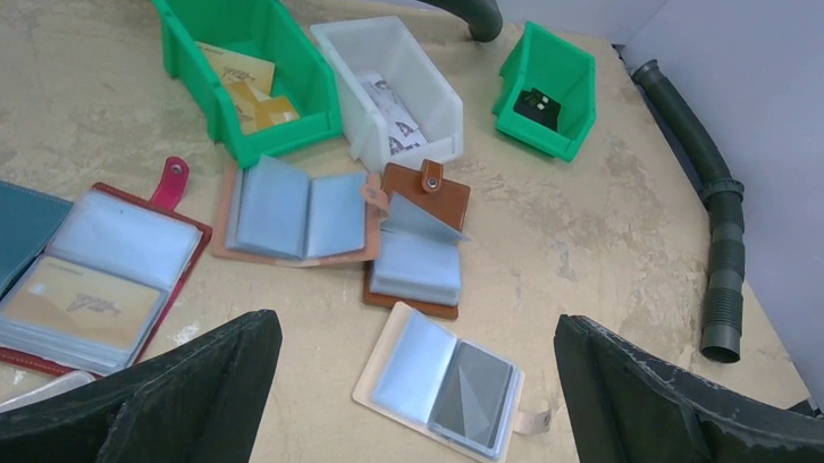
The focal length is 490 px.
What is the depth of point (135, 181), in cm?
44.7
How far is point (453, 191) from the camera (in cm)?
54.5
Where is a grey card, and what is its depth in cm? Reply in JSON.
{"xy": [472, 385], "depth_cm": 47.0}
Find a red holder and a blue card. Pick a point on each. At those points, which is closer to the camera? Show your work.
Red holder: pixel (100, 274), depth ≈ 38.7 cm
Blue card: pixel (414, 364), depth ≈ 46.4 cm
Comparison: 38.7 < 46.4
Closer to the camera: red holder
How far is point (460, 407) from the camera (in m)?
0.457
